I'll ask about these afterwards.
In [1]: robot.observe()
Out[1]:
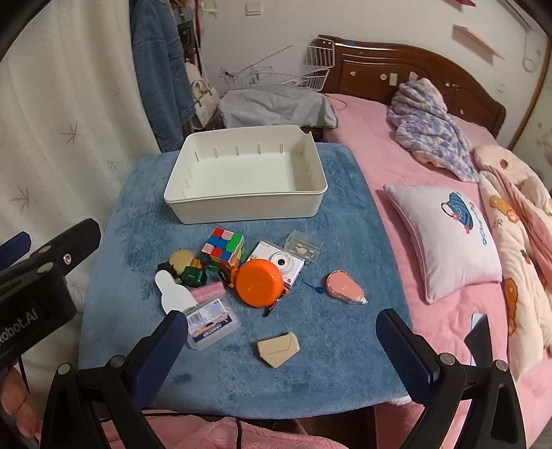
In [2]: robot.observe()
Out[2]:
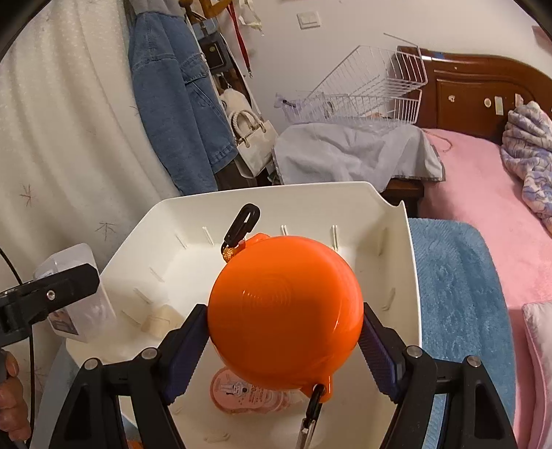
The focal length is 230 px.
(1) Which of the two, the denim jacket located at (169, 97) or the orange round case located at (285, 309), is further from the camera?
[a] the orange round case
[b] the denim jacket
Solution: [b] the denim jacket
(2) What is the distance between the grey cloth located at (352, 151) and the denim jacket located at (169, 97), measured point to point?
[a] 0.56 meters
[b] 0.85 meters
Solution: [a] 0.56 meters
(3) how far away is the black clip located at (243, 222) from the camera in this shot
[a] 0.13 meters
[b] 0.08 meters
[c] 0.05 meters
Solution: [a] 0.13 meters
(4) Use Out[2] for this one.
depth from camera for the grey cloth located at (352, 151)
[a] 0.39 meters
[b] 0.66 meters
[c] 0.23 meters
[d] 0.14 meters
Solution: [b] 0.66 meters
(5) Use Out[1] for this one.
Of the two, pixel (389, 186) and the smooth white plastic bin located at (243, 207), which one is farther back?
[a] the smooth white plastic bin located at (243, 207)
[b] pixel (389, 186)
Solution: [b] pixel (389, 186)
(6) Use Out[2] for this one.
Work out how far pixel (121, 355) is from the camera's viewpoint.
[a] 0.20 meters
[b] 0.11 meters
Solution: [a] 0.20 meters
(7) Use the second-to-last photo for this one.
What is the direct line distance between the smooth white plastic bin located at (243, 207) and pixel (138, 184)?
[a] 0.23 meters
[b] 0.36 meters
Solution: [b] 0.36 meters
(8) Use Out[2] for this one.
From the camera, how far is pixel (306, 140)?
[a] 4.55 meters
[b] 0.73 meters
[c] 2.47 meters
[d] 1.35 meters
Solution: [b] 0.73 meters
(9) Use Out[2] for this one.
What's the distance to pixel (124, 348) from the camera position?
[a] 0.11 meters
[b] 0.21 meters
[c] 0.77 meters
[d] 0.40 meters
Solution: [b] 0.21 meters
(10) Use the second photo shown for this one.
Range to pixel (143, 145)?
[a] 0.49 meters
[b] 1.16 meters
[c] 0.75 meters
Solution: [a] 0.49 meters
